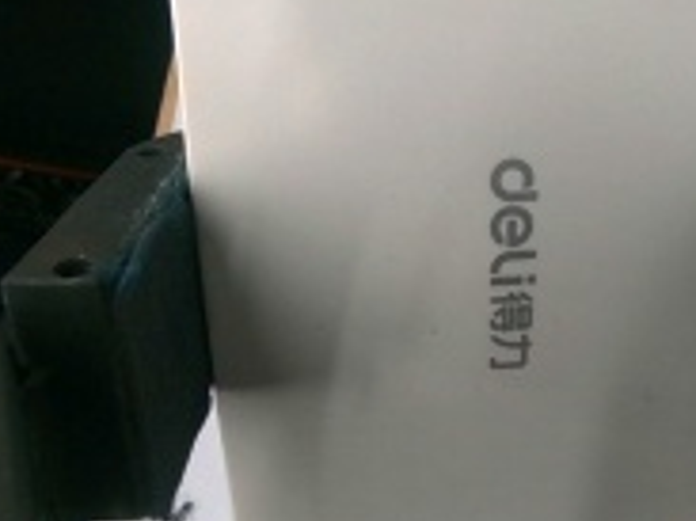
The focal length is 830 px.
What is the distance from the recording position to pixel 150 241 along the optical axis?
0.077 metres

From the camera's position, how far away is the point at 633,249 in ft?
0.270

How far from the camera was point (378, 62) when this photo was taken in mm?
79

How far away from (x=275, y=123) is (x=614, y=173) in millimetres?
34

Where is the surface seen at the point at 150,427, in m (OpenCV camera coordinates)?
(-0.017, 0.015, 0.075)

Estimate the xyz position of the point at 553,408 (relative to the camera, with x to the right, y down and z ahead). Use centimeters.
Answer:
(2.2, 1.6, 8.7)

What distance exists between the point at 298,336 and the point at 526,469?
0.095 ft

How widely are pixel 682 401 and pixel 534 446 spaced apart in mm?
17

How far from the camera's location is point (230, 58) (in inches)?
3.18

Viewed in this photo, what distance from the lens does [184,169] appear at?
3.54 inches

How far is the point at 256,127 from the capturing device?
8.2 cm

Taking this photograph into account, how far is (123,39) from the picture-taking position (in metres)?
1.641

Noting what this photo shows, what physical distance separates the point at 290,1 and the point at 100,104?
1.711m

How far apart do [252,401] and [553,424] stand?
3.2cm

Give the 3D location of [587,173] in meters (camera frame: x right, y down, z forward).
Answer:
(0.024, -0.009, 0.081)

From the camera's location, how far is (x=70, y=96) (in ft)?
5.483

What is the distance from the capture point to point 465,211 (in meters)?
0.082

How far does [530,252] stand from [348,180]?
2.0cm
